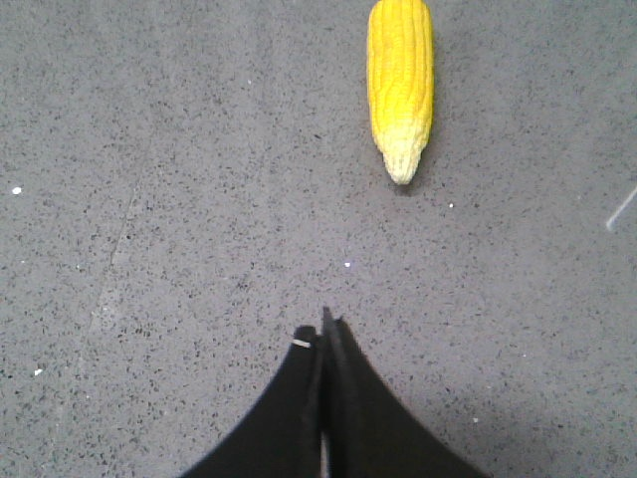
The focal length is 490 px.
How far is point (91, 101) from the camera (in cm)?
38.4
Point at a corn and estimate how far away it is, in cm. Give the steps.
Pixel: (401, 30)
Edge pixels: (367, 92), (432, 92)
Size in pixels = 432 − 367 = 65 px
Physical size ≈ 4.6 cm
Distance from the camera = focal length × physical size ÷ size in pixels = 490 × 4.6 ÷ 65 = 34.7 cm
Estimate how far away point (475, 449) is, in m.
0.26
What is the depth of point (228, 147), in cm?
36.3
